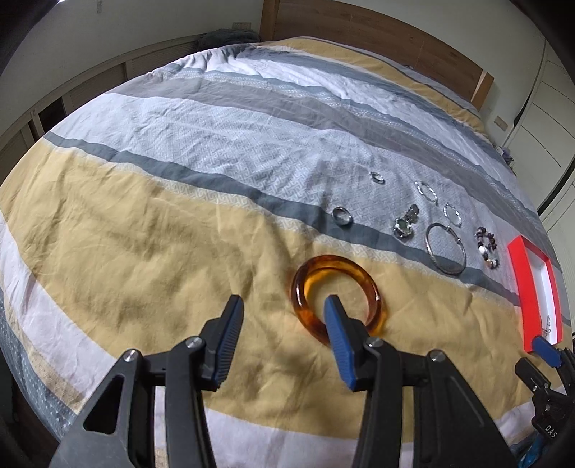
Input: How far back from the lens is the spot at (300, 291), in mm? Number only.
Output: 158
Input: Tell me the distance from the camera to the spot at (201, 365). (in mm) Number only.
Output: 68
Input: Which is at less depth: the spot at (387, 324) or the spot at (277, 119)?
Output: spot at (387, 324)
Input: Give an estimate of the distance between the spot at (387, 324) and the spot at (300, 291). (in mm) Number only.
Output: 79
